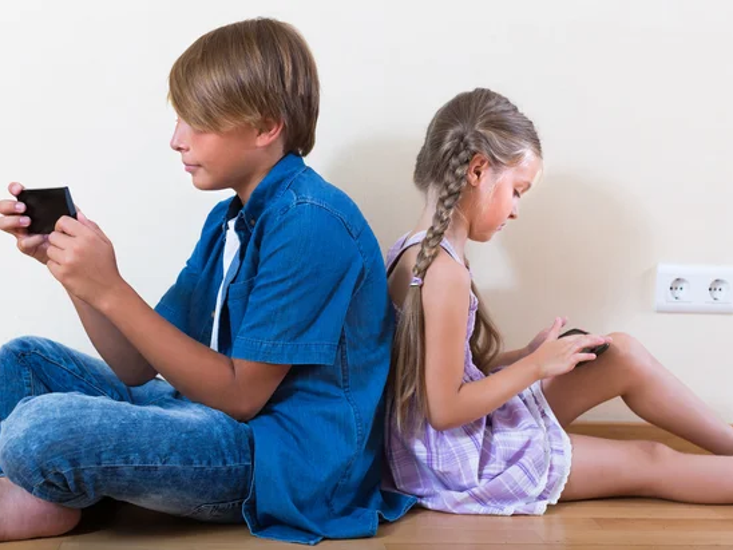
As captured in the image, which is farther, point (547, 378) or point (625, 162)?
point (625, 162)

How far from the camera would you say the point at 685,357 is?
1646 millimetres

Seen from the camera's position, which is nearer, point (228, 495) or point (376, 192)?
point (228, 495)

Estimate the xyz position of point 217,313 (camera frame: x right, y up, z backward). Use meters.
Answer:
(-0.20, -0.05, -1.23)

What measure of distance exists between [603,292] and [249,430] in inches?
29.3

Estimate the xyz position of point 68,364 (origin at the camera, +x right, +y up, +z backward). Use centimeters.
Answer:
(-40, -12, -125)

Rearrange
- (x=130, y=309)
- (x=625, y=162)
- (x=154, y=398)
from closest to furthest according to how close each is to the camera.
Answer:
(x=130, y=309) < (x=154, y=398) < (x=625, y=162)

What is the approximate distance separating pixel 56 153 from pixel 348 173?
1.54ft

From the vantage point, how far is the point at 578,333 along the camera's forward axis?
4.46 feet

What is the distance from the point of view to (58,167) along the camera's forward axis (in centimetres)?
149

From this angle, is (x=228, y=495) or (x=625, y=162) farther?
(x=625, y=162)

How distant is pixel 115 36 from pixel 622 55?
0.84 meters

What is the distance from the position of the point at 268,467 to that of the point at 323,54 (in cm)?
71

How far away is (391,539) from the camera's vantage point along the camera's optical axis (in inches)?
45.7

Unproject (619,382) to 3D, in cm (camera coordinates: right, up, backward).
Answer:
(38, -16, -140)

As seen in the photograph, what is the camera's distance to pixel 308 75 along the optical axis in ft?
3.99

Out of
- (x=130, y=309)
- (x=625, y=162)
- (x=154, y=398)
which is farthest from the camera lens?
(x=625, y=162)

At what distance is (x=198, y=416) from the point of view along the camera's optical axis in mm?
1129

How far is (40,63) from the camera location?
4.83ft

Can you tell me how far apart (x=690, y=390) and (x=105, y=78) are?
1.08 m

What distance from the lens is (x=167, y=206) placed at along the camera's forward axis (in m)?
1.52

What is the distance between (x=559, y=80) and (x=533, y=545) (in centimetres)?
79

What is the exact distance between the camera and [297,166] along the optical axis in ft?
4.02
